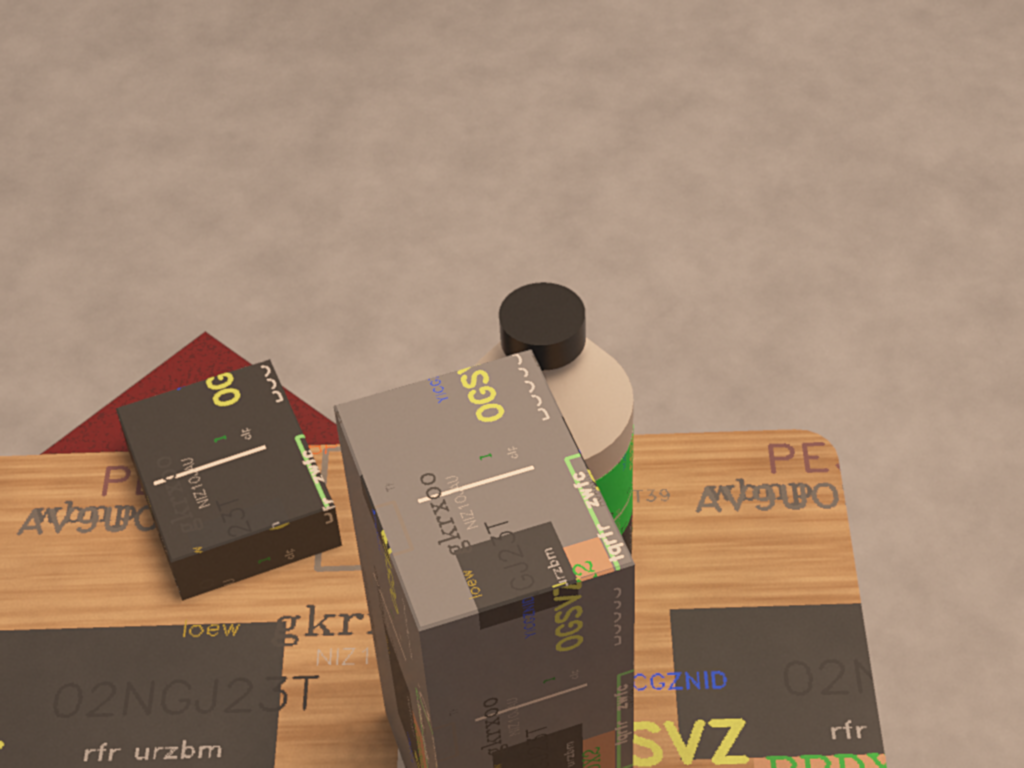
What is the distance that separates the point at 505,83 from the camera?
2.10 meters

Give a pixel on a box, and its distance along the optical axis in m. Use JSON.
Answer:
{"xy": [490, 574], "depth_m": 0.554}

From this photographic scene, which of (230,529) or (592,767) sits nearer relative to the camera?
(592,767)

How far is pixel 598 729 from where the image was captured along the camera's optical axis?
2.017 feet

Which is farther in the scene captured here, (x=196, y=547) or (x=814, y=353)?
(x=814, y=353)

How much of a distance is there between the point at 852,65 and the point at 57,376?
2.971 feet

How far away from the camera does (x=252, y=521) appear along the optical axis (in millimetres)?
762

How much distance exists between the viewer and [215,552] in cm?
75.8

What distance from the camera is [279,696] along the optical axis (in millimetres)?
740

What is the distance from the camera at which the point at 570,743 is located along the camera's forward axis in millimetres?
615

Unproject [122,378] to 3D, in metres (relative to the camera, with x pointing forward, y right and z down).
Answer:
(1.832, -0.369, -0.005)

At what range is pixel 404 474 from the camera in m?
0.58

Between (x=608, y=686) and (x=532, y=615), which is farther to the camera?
(x=608, y=686)

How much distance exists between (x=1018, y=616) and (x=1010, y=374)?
0.27 m

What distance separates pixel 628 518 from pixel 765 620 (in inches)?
2.83

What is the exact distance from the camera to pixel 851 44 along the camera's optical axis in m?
2.12

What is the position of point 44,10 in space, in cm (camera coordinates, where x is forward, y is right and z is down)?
(221.9, -53.6, -42.9)

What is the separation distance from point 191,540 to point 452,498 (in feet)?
0.70
